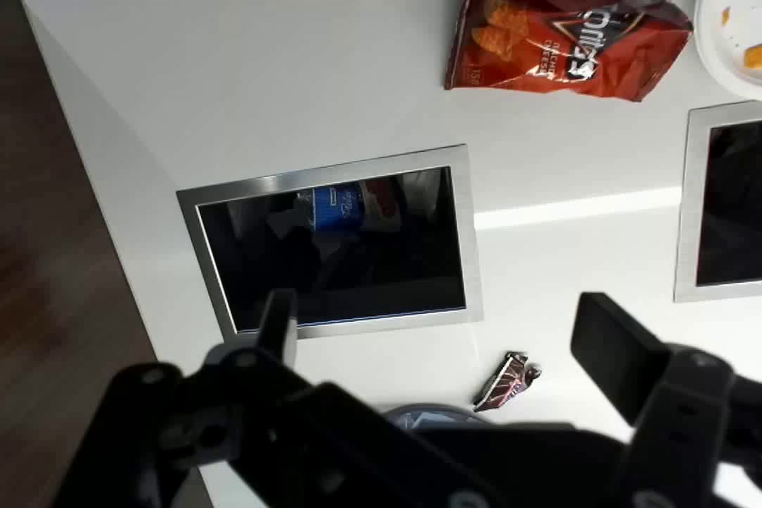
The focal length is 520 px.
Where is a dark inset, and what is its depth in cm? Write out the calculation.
Location: (352, 240)
Edge pixels: (217, 269), (456, 237)
Apparent span = √((456 − 217)² + (269 − 237)²) = 241 px
Physical span ≈ 25.4 cm
Depth = focal length × physical span ÷ apparent span = 520 × 25.4 ÷ 241 = 54.8 cm
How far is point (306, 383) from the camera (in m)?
0.10
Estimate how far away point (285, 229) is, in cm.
53.0
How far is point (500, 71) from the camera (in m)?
0.41
